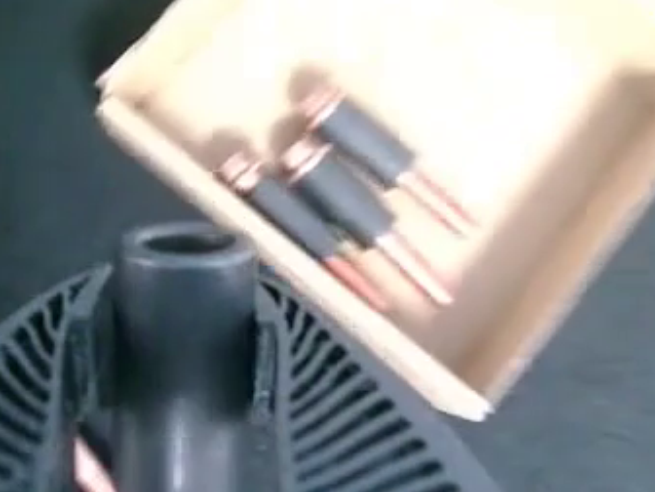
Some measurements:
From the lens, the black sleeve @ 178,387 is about 0.12 meters away.
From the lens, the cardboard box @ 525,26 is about 0.35 meters away.
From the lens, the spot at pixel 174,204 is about 0.33 meters away.
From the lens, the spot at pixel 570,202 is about 0.34 meters away.
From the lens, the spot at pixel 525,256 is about 0.34 meters away.
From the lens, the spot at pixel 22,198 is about 0.32 meters away.
